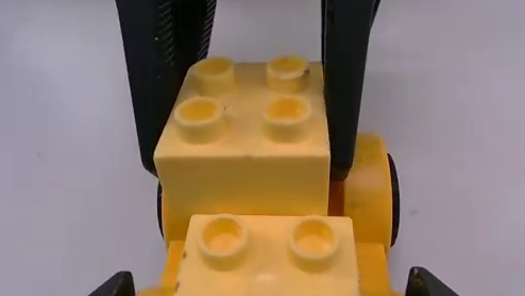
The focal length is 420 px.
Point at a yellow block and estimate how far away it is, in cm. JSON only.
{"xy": [368, 192], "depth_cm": 9.8}
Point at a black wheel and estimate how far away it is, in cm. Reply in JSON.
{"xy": [391, 163], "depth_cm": 11.0}
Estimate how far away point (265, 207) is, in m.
0.083
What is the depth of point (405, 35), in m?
0.206
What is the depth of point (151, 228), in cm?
13.0
